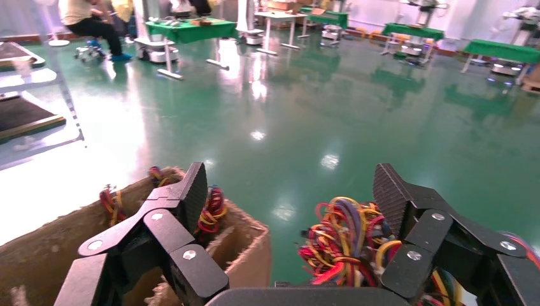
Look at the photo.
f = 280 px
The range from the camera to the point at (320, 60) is 490.2 cm.
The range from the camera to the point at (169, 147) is 227.7 cm.
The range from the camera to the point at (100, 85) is 324.0 cm.
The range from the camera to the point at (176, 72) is 380.0 cm.
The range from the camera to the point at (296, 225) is 171.2 cm.
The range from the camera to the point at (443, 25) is 552.5 cm.
